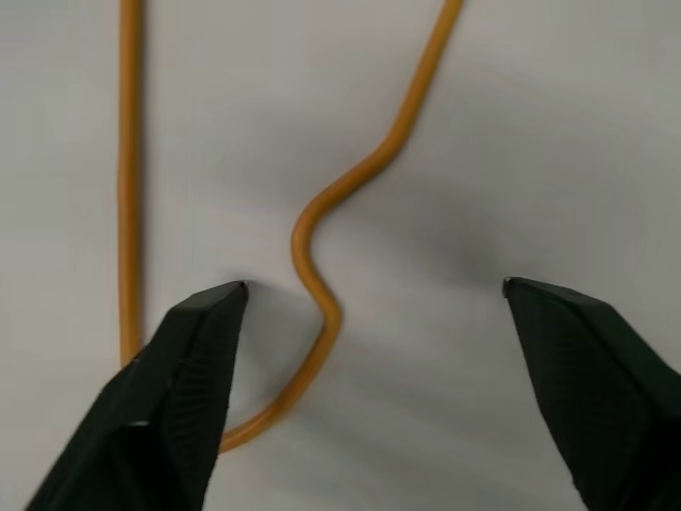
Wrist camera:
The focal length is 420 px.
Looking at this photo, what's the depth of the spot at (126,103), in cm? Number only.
9.9
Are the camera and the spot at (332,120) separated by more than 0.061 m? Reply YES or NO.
YES
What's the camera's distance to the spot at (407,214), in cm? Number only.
10.2
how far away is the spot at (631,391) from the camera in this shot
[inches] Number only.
2.4
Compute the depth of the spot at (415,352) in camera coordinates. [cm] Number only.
10.4
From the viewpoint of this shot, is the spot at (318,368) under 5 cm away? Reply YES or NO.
NO
